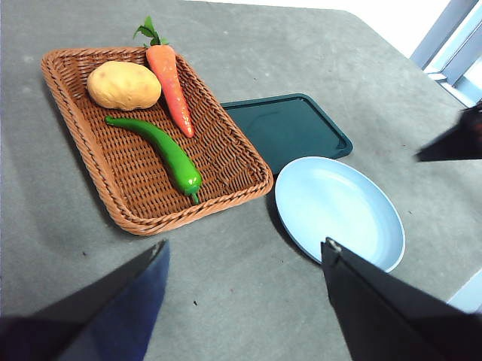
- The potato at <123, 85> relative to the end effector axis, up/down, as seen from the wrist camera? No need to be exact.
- up 33 mm
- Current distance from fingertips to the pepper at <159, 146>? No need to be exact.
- 322 mm
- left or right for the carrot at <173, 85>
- left
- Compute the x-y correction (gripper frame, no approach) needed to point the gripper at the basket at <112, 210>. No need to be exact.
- left 127 mm, down 68 mm
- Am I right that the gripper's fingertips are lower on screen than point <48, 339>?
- no
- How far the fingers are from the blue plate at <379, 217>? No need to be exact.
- 442 mm
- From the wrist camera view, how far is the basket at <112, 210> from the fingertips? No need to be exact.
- 230 mm
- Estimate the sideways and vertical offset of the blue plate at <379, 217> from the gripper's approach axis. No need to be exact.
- right 203 mm, down 164 mm
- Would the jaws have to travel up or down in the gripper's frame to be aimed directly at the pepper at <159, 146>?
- down
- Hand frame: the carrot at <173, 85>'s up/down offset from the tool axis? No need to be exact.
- up 30 mm
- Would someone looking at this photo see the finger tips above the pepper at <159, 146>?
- no
